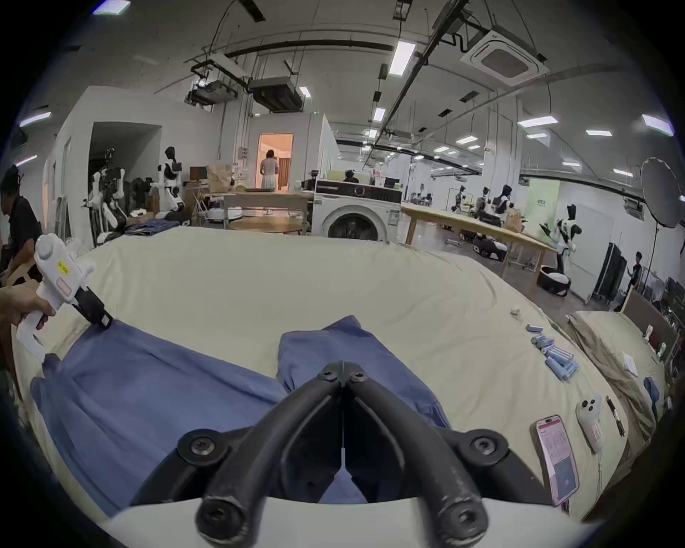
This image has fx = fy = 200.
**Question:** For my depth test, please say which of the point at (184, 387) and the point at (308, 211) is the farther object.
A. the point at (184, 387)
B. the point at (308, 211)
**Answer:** B

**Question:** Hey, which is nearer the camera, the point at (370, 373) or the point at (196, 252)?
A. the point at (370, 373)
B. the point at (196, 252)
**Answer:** A

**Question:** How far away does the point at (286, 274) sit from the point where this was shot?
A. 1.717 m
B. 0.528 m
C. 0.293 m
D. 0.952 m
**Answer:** B

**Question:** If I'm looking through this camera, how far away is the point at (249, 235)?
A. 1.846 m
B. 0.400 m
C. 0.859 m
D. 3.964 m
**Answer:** C

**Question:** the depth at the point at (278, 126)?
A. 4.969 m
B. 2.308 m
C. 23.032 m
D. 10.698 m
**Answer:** A

